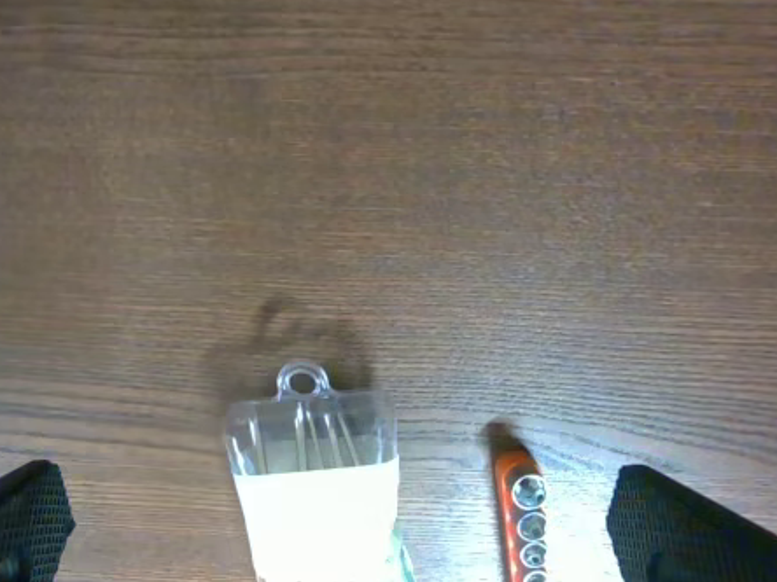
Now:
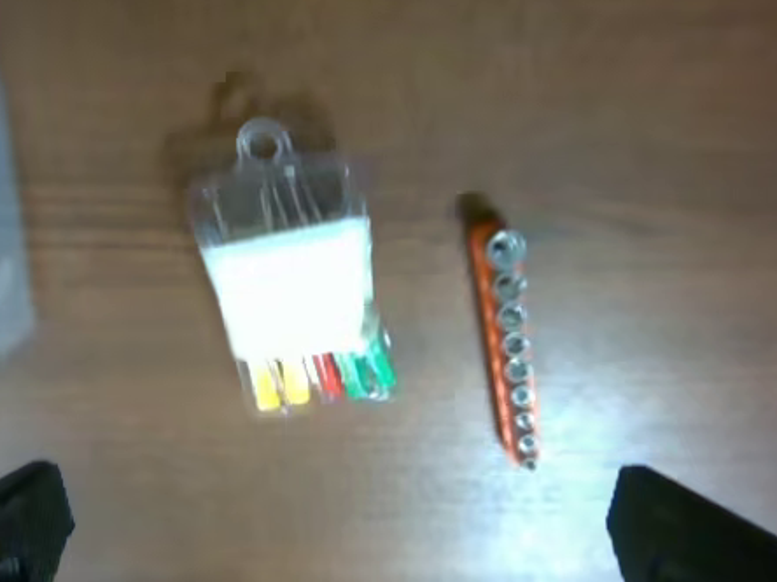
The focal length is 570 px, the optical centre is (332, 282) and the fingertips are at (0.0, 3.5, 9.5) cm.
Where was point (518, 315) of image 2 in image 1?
[541, 553]
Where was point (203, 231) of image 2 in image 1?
[238, 454]
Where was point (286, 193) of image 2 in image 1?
[321, 428]
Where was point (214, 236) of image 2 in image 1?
[248, 464]
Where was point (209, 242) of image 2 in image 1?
[242, 467]
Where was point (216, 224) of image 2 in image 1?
[251, 452]
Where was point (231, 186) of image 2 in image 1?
[270, 418]
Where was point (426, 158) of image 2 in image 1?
[457, 387]
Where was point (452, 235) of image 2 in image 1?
[478, 460]
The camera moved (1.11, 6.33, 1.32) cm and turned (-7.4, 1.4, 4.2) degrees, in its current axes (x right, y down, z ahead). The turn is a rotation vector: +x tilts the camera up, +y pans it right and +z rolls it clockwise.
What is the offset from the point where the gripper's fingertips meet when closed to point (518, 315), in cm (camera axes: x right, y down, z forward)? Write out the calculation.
Match in image 1: (541, 553)
Lens distortion: small
Without the rotation = (541, 553) rotated by (7.4, -1.4, -4.2) degrees = (531, 451)
Disparity in y = 451 - 315 = 136 px
Pixels from centre = 451 - 282 = 169 px
Depth = (focal length * move down - pixels from centre * move ahead) / disparity = (570 * 6.33 - 169 * 1.32) / 136 = (3608.1 - 223.08) / 136 = 3385.02 / 136 = 24.9 cm
Right of the camera = (x - centre x) * depth / focal length = (518 - 332) * 24.9 / 570 = 8.1 cm
Down from the camera = (y - centre y) * depth / focal length = (315 - 282) * 24.9 / 570 = 1.4 cm
From the fingertips = (right, down, depth) - fingertips = (8.1, 1.4, 24.9) - (0.0, 3.5, 9.5) = (8.1, -2.1, 15.4) cm
If I closed now, would that point be between the fingertips? no
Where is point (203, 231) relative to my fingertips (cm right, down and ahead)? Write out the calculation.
Match in image 1: (238, 454)
Lens distortion: small
Without the rotation = (238, 454) rotated by (7.4, -1.4, -4.2) degrees = (237, 384)
Disparity in y = 384 - 231 = 153 px
Pixels from centre = 384 - 282 = 102 px
Depth = (focal length * move down - pixels from centre * move ahead) / disparity = (570 * 6.33 - 102 * 1.32) / 153 = (3608.1 - 134.64) / 153 = 3473.46 / 153 = 22.7 cm
Right of the camera = (x - centre x) * depth / focal length = (203 - 332) * 22.7 / 570 = -5.1 cm
Down from the camera = (y - centre y) * depth / focal length = (231 - 282) * 22.7 / 570 = -2.0 cm
From the fingertips = (right, down, depth) - fingertips = (-5.1, -2.0, 22.7) - (0.0, 3.5, 9.5) = (-5.1, -5.5, 13.2) cm
If I closed now, would that point be between the fingertips? no
